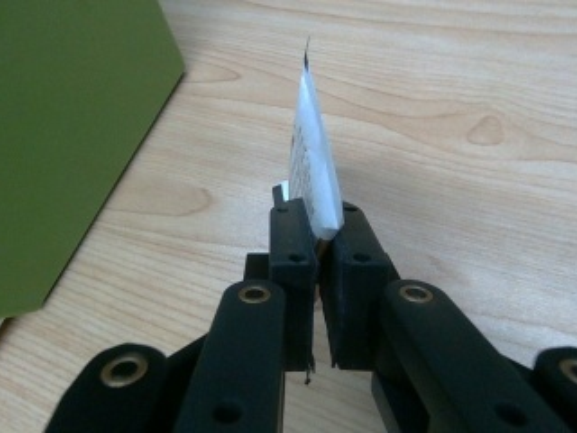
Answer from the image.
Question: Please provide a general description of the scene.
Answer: A black two-fingered gripper holds a thin, pale packet upright between its jaws. A flat green object with straight edges occupies the upper-left part of the view. Light wood-grain is visible beneath them.

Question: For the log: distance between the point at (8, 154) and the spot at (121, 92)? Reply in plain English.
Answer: Roughly 0.050 m.

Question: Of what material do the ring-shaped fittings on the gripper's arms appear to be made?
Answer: Brass-coloured metal

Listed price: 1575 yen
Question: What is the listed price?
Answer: The listed price is 1575 yen.

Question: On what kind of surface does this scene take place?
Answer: The scene takes place on a flat surface with a light wood-grain finish.

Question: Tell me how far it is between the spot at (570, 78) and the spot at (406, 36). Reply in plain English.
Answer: About 0.066 m.

